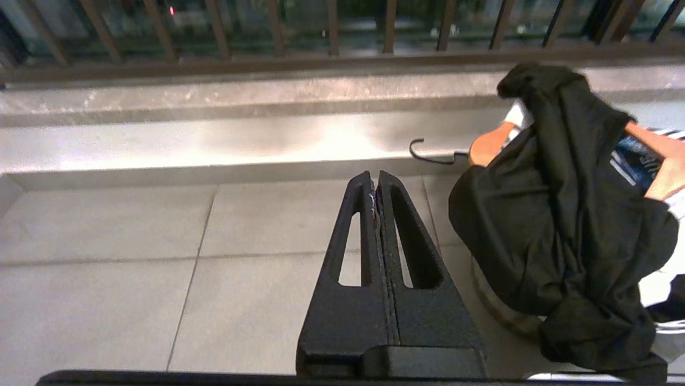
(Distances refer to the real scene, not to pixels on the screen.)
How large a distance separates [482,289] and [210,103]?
713 millimetres

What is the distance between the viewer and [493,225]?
0.467 metres

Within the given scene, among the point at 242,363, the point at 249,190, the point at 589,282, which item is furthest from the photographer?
the point at 249,190

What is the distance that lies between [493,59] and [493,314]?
1.885 ft

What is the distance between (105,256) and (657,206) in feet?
3.532

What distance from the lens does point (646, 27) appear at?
2.675 feet

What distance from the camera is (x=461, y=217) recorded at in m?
0.495

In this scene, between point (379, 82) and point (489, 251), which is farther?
point (379, 82)

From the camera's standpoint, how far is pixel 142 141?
34.67 inches

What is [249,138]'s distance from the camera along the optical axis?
0.883m

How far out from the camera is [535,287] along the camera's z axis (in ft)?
1.405

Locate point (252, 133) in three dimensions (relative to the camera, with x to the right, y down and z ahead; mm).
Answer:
(-234, -154, 875)

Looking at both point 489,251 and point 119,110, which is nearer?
point 489,251

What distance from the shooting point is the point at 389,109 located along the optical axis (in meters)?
0.815

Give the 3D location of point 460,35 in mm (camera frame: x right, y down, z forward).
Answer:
(272, -380, 836)

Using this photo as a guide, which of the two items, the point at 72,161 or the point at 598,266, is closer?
the point at 598,266

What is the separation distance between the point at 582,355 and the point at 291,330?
0.515m

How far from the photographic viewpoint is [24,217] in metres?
0.930

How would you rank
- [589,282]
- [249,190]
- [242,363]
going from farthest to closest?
1. [249,190]
2. [242,363]
3. [589,282]

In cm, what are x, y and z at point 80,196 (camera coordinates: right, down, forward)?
(-73.8, 0.4, 96.1)

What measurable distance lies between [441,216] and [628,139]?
42.3 centimetres

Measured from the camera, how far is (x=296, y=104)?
79.8 cm

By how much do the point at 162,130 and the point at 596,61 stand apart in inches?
41.90
